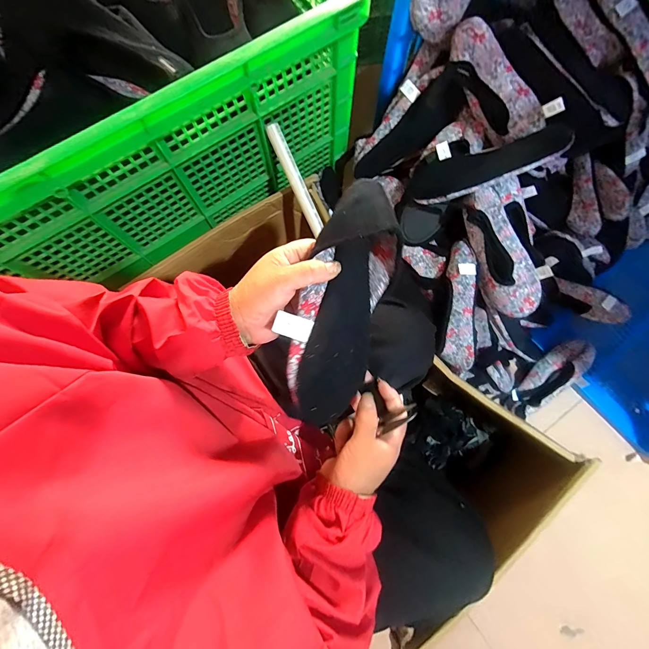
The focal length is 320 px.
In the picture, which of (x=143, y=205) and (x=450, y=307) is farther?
(x=450, y=307)

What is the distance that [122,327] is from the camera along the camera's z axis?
0.319m

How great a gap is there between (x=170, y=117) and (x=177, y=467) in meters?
0.438

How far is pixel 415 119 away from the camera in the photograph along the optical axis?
62.7 cm

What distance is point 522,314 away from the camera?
0.632 meters

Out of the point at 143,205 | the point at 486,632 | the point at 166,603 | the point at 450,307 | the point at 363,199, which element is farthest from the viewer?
the point at 486,632

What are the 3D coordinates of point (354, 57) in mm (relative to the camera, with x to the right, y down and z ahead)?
(50, -449, 542)

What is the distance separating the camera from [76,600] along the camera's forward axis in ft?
0.581

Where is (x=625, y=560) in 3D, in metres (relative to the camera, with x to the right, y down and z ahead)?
(1.057, 0.829, 1.133)

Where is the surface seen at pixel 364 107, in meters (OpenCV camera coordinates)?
(0.153, -0.828, 1.234)

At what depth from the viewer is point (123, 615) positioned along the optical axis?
19.9 cm

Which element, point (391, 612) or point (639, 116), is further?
point (639, 116)

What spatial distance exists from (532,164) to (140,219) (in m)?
0.675

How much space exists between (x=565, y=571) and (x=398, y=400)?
4.830 ft

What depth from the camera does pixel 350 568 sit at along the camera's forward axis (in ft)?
1.049

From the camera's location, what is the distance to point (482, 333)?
2.279ft

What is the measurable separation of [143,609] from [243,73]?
0.578 meters

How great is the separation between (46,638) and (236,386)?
26.4 centimetres

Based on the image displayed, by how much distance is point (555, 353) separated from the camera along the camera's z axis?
0.814 meters

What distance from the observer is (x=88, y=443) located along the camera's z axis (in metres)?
0.219

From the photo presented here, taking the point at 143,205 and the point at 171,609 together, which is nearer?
the point at 171,609

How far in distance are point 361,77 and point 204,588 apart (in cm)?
140.9

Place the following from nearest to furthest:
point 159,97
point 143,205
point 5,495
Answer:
point 5,495, point 159,97, point 143,205
